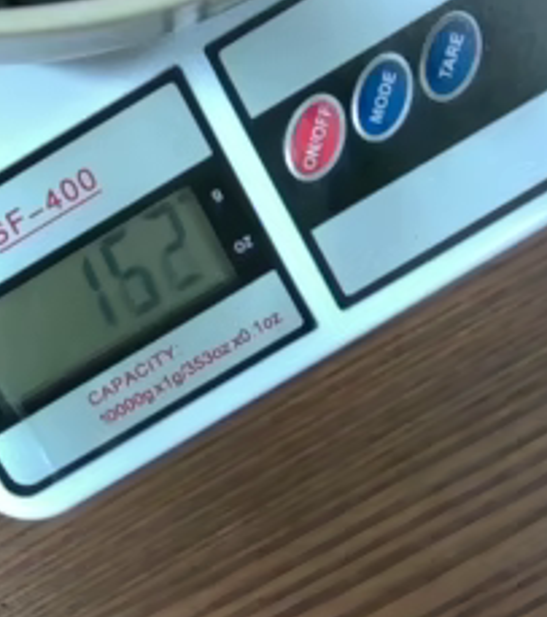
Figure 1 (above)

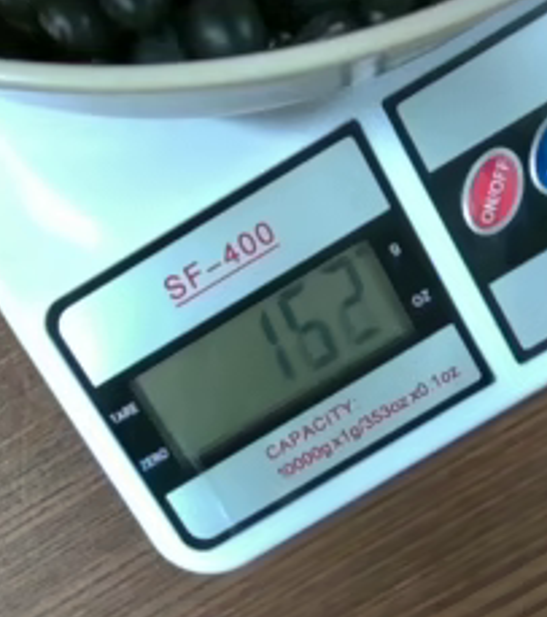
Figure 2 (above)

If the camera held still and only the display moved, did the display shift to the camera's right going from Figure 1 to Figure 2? yes
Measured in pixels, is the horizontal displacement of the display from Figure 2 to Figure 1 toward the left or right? left
